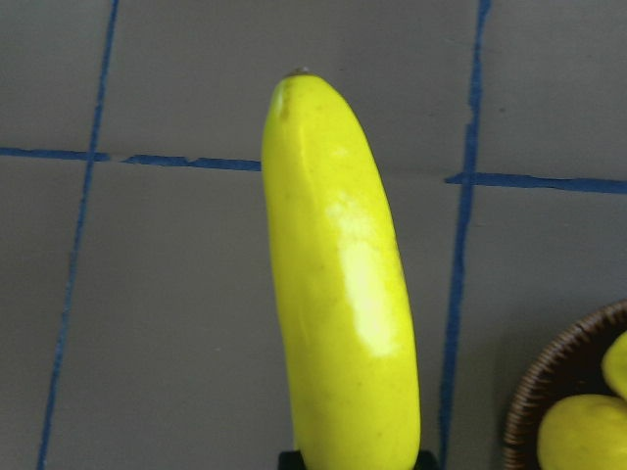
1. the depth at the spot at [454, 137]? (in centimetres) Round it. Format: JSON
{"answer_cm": 38}
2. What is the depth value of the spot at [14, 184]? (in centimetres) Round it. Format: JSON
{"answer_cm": 54}
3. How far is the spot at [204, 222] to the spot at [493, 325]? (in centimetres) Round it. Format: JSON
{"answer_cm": 28}
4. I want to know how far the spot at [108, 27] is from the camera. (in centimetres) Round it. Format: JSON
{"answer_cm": 52}
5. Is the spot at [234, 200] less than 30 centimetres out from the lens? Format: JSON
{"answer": false}
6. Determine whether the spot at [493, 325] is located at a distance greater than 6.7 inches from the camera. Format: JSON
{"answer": true}
